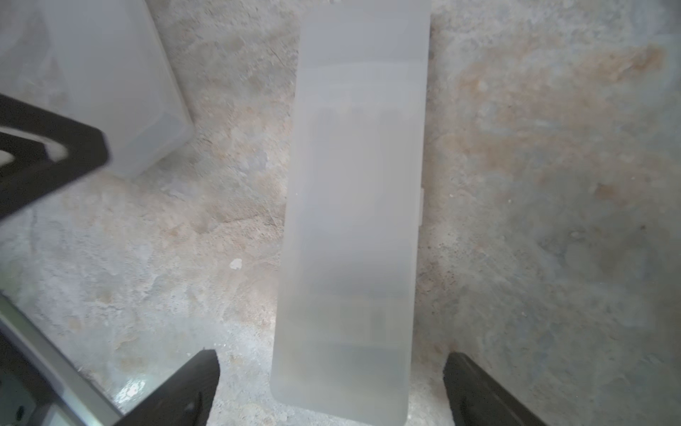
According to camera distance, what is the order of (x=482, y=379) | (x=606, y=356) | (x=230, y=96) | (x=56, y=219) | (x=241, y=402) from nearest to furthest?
(x=482, y=379) < (x=606, y=356) < (x=241, y=402) < (x=230, y=96) < (x=56, y=219)

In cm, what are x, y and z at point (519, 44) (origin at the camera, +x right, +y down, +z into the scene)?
(10.4, -9.2, 13.3)

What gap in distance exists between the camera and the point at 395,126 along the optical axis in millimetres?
120

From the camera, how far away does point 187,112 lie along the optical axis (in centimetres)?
17.8

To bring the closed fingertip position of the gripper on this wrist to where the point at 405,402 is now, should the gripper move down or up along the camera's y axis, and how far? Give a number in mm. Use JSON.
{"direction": "down", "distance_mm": 26}

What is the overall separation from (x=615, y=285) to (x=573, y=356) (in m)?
0.038

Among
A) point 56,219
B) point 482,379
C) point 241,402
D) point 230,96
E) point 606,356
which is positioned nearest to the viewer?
point 482,379

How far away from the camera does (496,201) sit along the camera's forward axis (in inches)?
5.09

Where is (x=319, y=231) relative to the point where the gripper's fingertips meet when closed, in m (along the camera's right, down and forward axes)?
(-0.008, -0.046, 0.030)

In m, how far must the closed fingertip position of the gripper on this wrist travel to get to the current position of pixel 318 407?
0.041

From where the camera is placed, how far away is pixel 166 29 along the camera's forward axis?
19.1 cm

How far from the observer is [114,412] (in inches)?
6.81

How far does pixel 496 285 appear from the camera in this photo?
12.6 centimetres

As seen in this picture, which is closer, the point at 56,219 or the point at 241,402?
the point at 241,402

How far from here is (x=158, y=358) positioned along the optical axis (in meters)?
0.169

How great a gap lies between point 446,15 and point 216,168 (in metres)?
0.174

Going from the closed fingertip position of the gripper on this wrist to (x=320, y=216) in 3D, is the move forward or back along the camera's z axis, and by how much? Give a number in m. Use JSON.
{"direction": "forward", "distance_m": 0.031}

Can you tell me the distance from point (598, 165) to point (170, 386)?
0.665ft

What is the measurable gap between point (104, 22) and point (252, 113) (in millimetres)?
161

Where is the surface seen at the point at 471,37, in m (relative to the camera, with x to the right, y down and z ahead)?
(0.081, -0.100, 0.139)

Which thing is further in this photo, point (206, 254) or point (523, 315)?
point (206, 254)

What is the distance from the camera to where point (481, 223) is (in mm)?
130

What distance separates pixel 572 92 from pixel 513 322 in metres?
0.117

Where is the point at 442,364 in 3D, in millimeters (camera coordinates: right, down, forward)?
(59, 72, 128)

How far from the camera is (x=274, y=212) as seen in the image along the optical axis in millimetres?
158

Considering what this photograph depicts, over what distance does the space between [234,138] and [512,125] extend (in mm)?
172

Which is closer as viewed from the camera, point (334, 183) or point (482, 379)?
point (482, 379)
